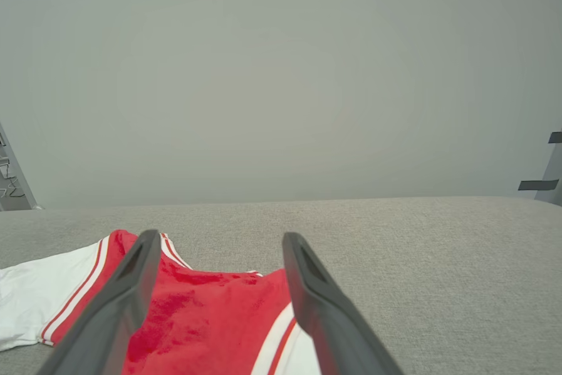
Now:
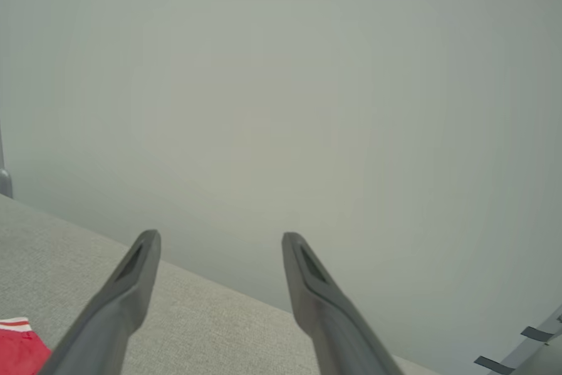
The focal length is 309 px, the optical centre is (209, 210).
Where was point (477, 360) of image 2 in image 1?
[520, 187]
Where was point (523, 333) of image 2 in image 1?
[550, 141]
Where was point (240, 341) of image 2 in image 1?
[300, 220]
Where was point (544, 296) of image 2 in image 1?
[552, 98]
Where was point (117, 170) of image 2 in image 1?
[135, 158]
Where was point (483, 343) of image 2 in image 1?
[517, 170]
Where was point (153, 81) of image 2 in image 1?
[138, 63]
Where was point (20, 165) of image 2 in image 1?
[50, 196]
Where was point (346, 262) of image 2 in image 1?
[365, 147]
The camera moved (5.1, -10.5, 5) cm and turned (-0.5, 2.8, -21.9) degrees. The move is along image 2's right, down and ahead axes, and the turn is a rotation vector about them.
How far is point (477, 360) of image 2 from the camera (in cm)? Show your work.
Match in image 1: (520, 187)
Lens distortion: too large to triangulate
Depth ≈ 53.9 cm
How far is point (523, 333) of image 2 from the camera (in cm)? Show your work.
Match in image 1: (550, 141)
Lens distortion: too large to triangulate
Depth ≈ 49.3 cm
